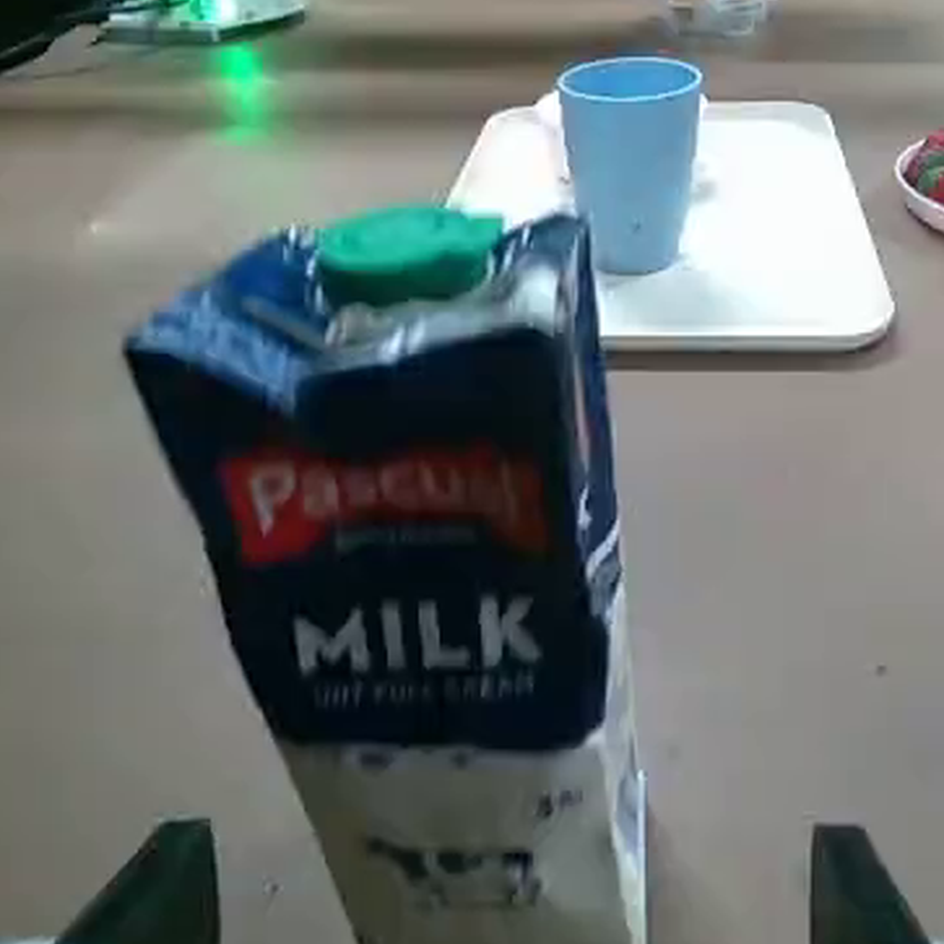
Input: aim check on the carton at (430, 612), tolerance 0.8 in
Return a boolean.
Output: false
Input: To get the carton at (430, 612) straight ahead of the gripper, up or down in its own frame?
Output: up
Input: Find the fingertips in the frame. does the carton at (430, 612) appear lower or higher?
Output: higher
